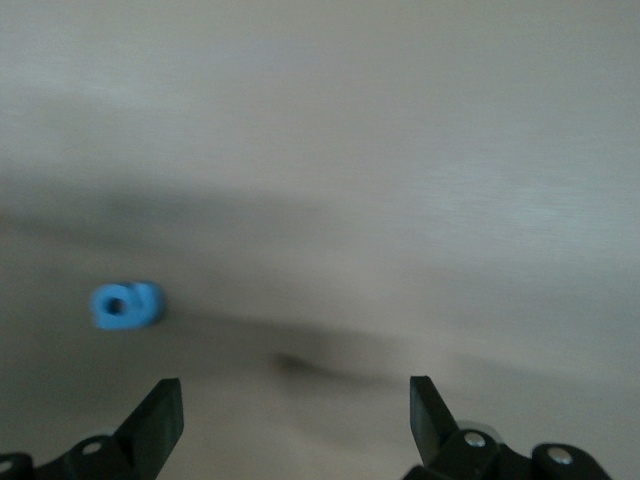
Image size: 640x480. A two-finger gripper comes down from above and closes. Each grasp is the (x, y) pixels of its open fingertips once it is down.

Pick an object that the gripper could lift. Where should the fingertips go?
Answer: [[125, 262], [133, 345]]

